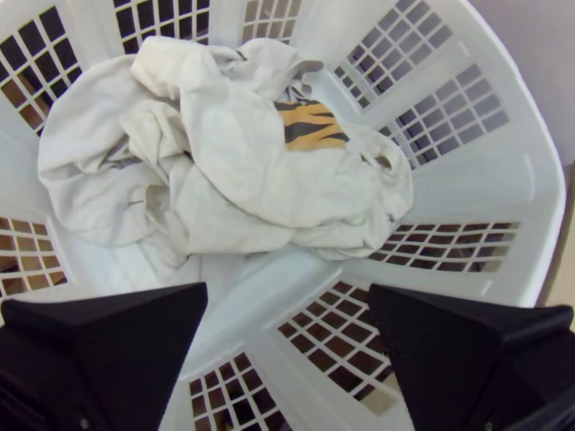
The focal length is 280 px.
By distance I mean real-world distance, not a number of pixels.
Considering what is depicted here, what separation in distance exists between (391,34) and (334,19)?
8.4 cm

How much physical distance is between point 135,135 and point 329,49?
0.299 metres

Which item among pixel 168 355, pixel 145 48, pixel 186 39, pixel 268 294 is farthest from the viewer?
pixel 268 294

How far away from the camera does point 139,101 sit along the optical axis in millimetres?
235

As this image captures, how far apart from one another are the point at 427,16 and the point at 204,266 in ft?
1.327

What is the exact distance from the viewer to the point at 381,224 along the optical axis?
33.4 cm

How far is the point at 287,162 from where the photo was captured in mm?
289

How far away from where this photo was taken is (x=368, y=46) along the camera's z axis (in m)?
0.322

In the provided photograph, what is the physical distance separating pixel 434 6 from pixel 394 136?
20.2cm

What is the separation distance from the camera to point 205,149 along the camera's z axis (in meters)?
0.246

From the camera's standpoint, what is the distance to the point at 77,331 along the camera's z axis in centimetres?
3.9

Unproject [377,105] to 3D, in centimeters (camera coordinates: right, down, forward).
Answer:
(13.4, -16.4, 37.3)

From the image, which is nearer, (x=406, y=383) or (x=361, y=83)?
(x=406, y=383)

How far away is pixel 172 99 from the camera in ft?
0.780

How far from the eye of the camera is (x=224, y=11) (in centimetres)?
24.0

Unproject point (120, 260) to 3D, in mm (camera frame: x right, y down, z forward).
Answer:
(-201, 54, 287)

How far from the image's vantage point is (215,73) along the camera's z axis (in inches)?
9.47

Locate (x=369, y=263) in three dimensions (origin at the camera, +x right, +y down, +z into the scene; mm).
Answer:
(99, 58, 320)

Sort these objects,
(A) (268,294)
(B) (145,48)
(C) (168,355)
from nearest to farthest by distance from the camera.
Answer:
(C) (168,355) < (B) (145,48) < (A) (268,294)

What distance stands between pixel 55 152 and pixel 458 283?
1.320ft

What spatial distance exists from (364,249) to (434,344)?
0.276 m

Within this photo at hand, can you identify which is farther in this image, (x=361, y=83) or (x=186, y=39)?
(x=361, y=83)
